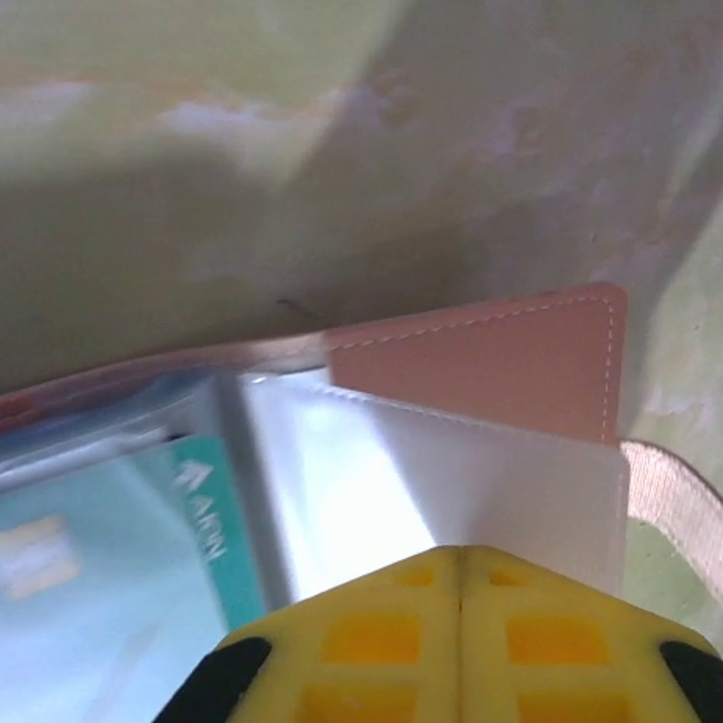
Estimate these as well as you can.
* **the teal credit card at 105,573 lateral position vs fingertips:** Left 52 mm
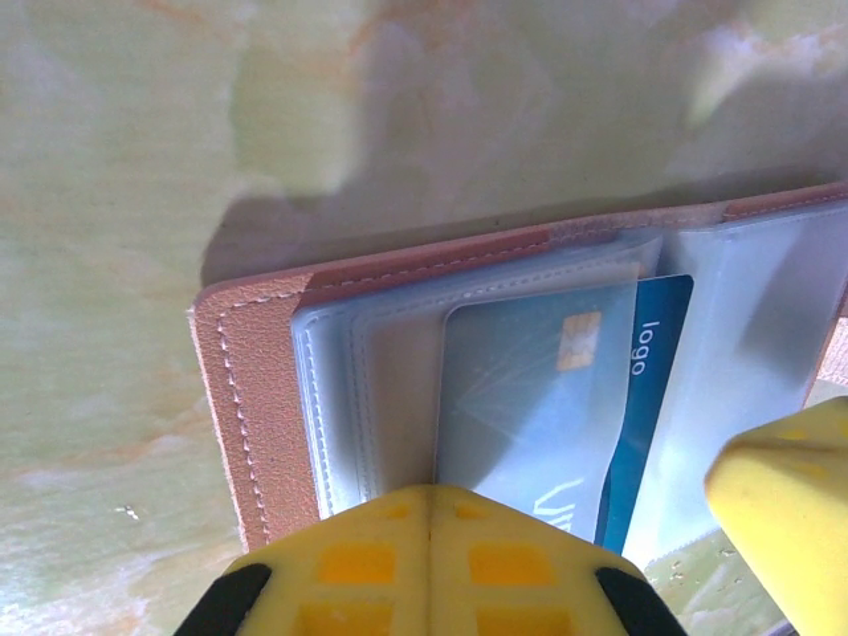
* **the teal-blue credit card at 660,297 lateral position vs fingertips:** Right 46 mm
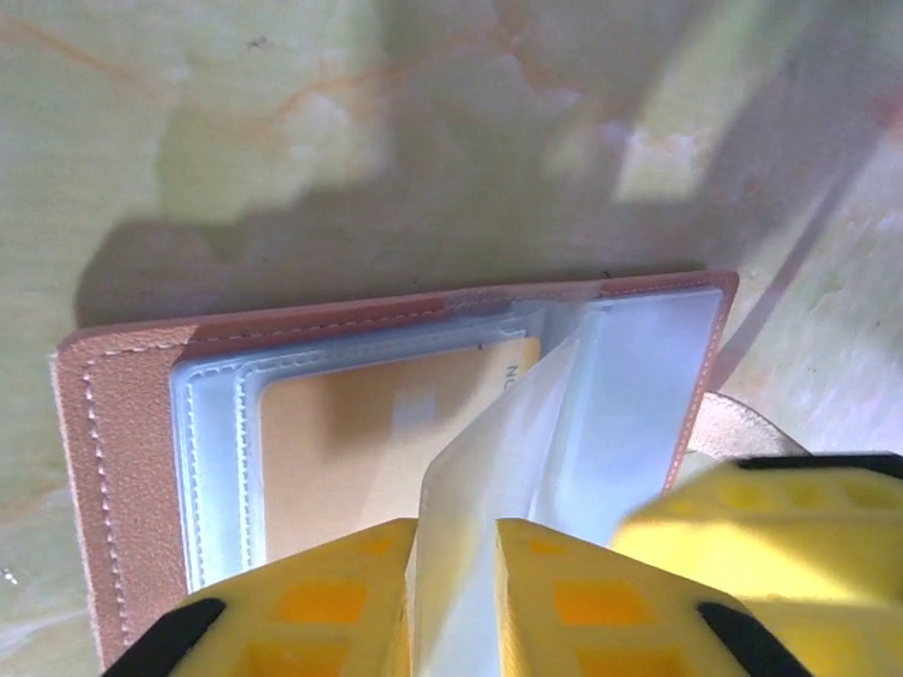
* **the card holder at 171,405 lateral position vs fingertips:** Left 40 mm
